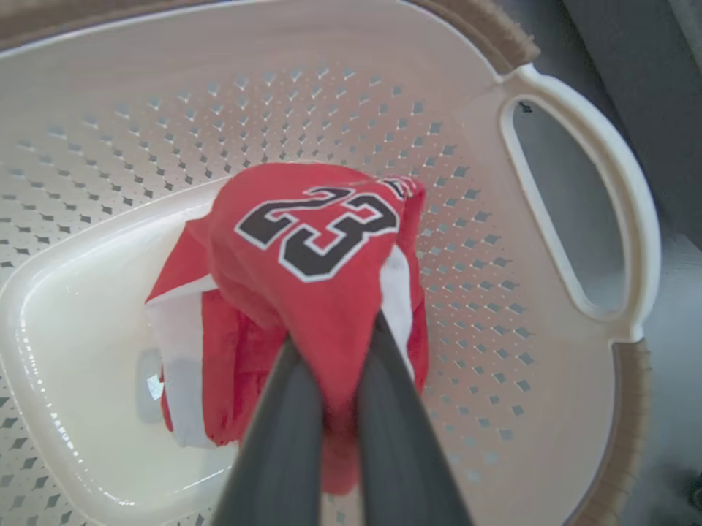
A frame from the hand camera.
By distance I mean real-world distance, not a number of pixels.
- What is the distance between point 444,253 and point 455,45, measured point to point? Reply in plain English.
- The distance separating point 444,253 and point 455,45 is roughly 11.1cm.
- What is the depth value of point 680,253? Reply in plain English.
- The distance between the lens and point 680,253 is 35.0cm.
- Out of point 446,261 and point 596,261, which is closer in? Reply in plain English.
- Between point 446,261 and point 596,261, the one that comes first in depth is point 446,261.
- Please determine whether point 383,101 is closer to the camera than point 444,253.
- yes
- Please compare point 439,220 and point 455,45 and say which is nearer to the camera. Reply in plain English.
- Of point 439,220 and point 455,45, the lower depth value goes to point 455,45.
